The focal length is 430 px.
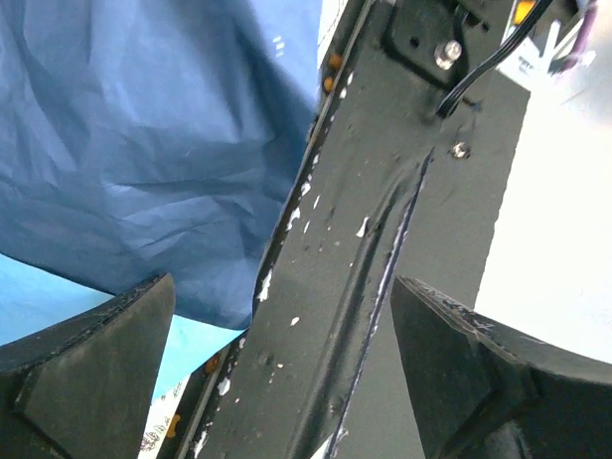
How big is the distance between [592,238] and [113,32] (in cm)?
30.8

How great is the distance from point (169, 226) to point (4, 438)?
8.0 centimetres

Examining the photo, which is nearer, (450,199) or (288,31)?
(288,31)

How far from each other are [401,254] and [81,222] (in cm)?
15.7

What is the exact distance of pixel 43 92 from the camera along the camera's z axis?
0.110 metres

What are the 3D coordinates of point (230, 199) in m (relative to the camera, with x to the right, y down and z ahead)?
(-0.024, -0.010, 0.136)

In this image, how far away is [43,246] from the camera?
132 millimetres

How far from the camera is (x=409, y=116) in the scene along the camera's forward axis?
0.240 m

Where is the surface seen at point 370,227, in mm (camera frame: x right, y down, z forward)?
(33, -1, 223)

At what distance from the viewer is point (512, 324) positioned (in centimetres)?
25.3

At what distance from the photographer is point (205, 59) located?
10.8 centimetres

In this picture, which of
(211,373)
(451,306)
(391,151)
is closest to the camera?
(451,306)

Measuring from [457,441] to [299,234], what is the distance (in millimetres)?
127

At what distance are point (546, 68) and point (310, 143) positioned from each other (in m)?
0.186

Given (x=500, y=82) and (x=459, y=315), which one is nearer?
(x=459, y=315)

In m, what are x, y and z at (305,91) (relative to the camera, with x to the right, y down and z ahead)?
(0.000, -0.034, 0.106)

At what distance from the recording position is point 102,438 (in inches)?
3.64

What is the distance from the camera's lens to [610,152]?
30.8 cm

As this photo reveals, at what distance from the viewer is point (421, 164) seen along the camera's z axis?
240 millimetres

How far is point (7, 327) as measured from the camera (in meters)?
0.136

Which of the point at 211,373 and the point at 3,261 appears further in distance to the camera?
the point at 211,373

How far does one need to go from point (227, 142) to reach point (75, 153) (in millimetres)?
42

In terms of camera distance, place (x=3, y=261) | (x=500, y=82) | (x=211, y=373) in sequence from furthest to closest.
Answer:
(x=500, y=82)
(x=211, y=373)
(x=3, y=261)
